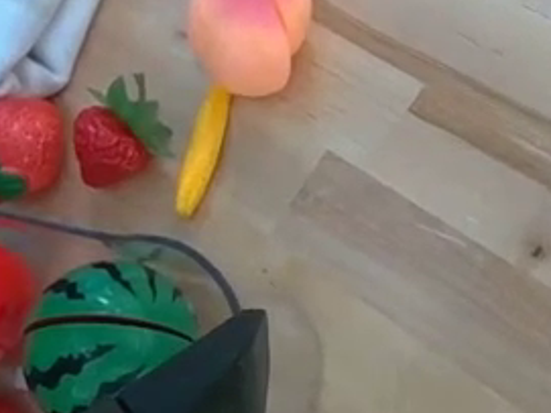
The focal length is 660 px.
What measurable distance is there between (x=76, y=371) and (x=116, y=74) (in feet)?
0.482

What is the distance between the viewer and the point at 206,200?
290 millimetres

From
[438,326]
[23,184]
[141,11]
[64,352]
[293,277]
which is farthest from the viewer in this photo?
[141,11]

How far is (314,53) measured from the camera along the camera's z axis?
28.6 cm

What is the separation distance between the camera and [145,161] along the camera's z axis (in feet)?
0.960

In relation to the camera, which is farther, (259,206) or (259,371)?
(259,206)

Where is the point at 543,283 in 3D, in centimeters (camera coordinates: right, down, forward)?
(10.1, 2.9, 23.7)

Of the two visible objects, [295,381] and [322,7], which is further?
[322,7]

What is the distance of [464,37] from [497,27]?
1.4 cm

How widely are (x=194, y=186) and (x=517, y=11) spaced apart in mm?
151

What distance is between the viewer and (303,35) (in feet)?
0.888

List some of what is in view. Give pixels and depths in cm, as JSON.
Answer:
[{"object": "peach", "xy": [253, 13], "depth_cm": 25.3}]

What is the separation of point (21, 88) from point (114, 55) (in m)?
0.043

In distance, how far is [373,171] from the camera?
0.878ft

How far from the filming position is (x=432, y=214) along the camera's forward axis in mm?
256

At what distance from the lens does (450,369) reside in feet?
0.797

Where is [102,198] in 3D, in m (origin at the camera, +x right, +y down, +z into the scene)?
(-0.075, -0.003, 0.307)

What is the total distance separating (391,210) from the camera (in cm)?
26.2
